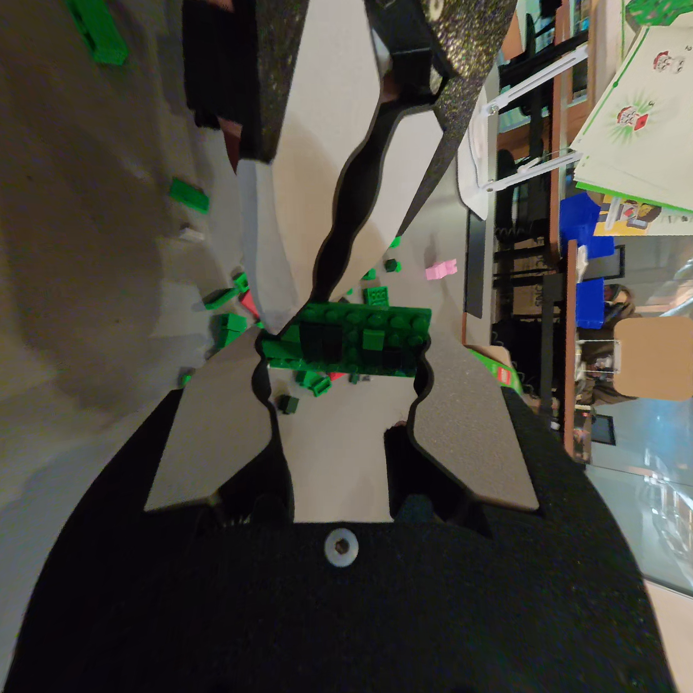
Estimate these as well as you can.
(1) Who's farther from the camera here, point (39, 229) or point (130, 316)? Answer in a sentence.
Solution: From the camera's viewpoint, the farther of point (39, 229) and point (130, 316) is point (130, 316).
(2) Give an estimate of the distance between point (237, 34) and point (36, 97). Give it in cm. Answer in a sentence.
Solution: Point (237, 34) and point (36, 97) sit about 9.0 cm from each other.
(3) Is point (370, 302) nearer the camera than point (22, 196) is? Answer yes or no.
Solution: No.
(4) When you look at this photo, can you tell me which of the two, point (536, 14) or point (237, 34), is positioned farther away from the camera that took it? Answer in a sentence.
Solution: Checking point (536, 14) against point (237, 34), the farther from the camera turns out to be point (536, 14).
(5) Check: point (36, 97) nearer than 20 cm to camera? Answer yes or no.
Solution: Yes.
